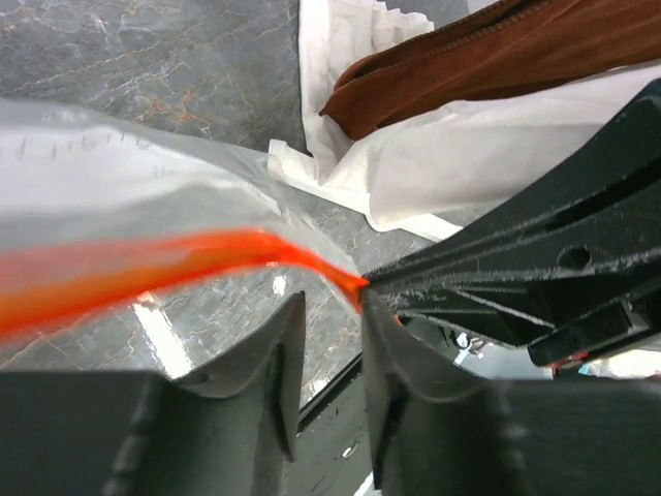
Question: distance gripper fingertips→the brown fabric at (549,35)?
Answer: approx 30.3 cm

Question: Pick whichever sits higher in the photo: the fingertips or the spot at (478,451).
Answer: the fingertips

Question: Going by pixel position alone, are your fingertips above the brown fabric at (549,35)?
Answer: no

